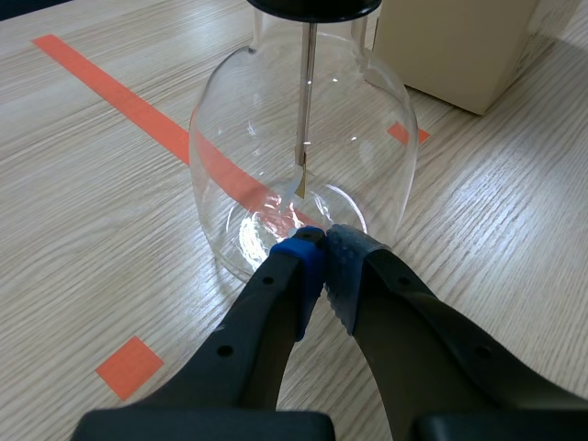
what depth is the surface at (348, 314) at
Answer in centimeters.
10.9
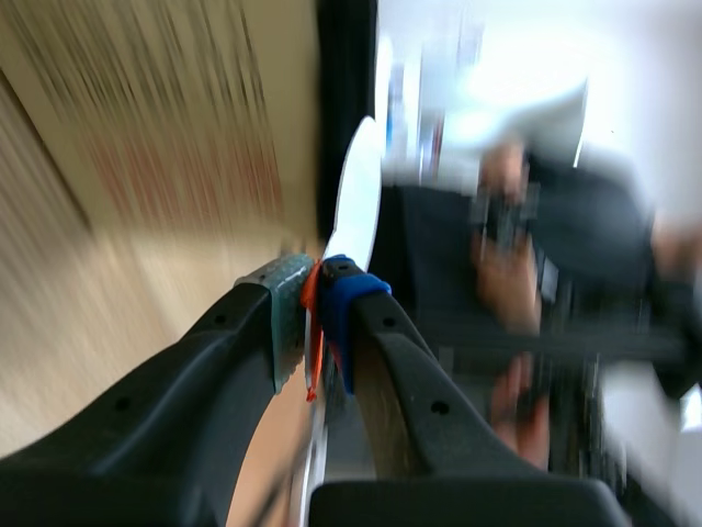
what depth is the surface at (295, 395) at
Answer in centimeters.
56.3
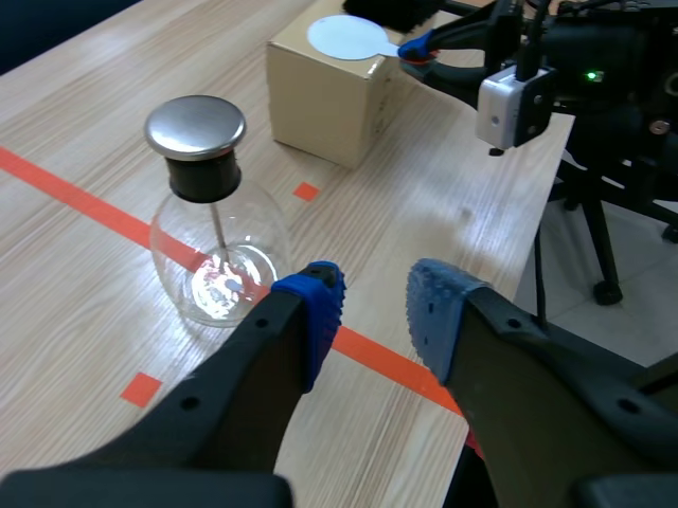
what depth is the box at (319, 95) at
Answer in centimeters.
36.5
